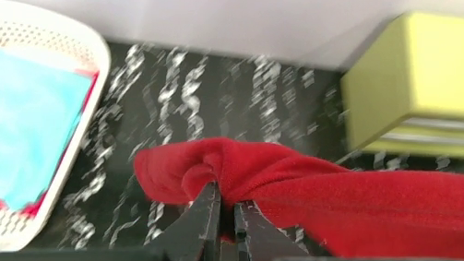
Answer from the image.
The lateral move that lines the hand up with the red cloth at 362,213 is 5.0 cm to the right.
